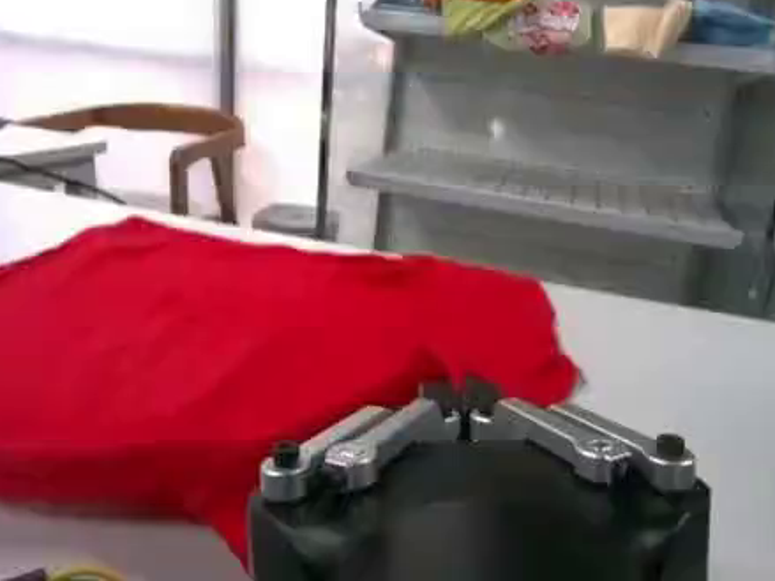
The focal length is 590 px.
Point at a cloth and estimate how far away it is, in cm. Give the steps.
Location: (643, 29)
Edge pixels: (605, 30), (687, 25)
Span in pixels = √((687 − 605)² + (30 − 25)²) = 82 px
Real span ≈ 15.8 cm
Distance = focal length × real span / span in pixels = 590 × 15.8 / 82 = 113.7 cm
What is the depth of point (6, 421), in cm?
33.3
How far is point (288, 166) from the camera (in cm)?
211.1
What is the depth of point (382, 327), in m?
0.50
